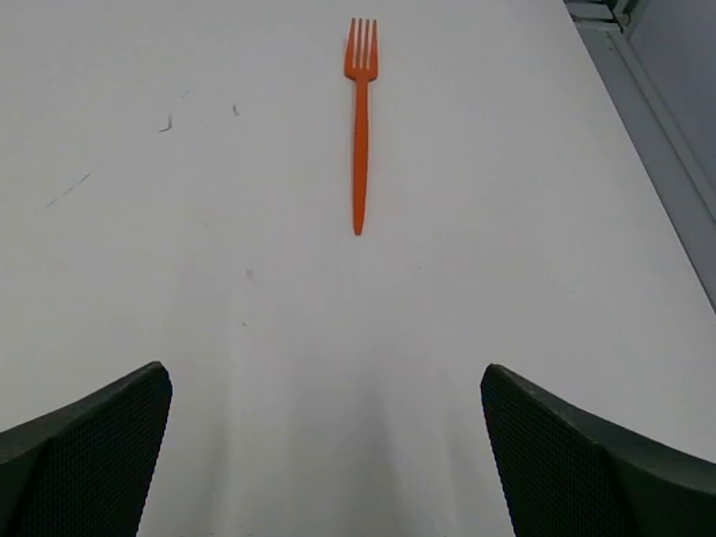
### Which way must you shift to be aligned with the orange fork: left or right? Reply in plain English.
The answer is right.

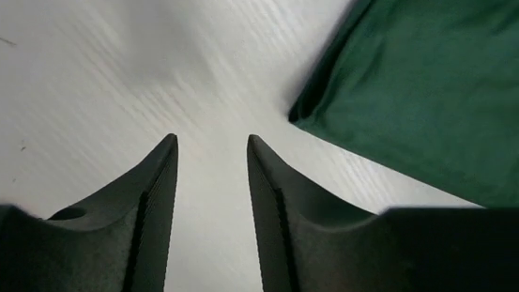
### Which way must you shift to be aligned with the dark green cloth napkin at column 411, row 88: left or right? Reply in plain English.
The answer is right.

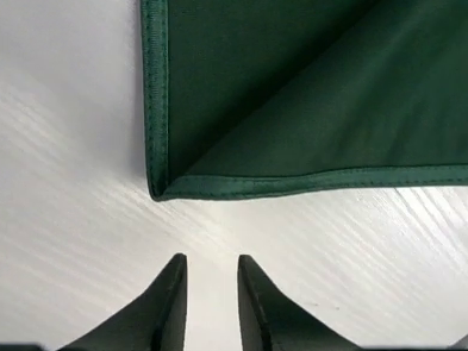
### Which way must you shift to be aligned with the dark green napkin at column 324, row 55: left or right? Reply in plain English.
The answer is right.

